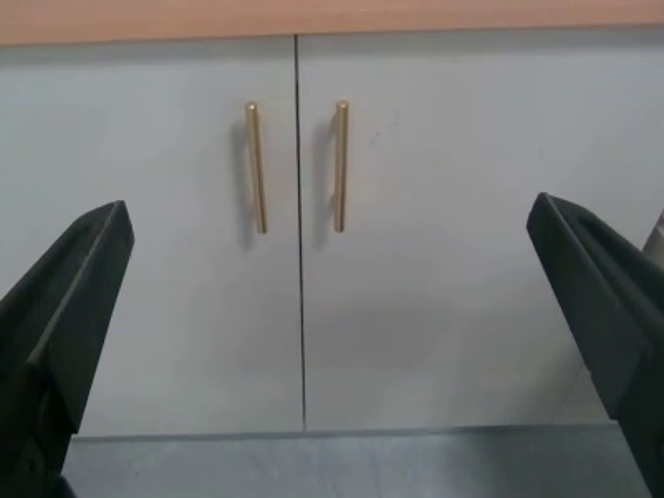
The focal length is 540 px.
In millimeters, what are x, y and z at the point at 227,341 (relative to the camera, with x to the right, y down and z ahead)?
(-136, 119, 680)

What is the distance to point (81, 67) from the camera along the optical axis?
422 millimetres

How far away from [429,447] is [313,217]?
1.922 feet

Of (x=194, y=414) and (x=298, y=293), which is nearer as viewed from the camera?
(x=298, y=293)

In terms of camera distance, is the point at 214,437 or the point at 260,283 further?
the point at 214,437

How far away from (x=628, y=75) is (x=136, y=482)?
0.894 m

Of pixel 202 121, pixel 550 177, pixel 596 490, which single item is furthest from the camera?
pixel 596 490

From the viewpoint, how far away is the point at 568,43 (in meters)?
0.454

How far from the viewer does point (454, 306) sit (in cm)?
67.2

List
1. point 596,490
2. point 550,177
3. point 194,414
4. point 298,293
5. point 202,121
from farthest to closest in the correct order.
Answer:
point 596,490
point 194,414
point 298,293
point 550,177
point 202,121

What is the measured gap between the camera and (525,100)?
487mm

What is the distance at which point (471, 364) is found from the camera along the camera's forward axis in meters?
0.760

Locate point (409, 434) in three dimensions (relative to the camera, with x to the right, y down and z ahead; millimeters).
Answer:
(136, 333, 973)

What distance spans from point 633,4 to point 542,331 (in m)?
0.425

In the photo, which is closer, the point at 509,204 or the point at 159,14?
the point at 159,14

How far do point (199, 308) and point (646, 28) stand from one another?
1.714 ft

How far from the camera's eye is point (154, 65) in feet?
1.405

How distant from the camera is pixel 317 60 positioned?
439mm

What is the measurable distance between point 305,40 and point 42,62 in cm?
21.7

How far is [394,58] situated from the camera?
44.6 centimetres

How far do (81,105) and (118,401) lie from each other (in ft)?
1.556

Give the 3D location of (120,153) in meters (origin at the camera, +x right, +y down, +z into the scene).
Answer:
(-0.198, -0.089, 0.481)

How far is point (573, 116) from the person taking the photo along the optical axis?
504 mm
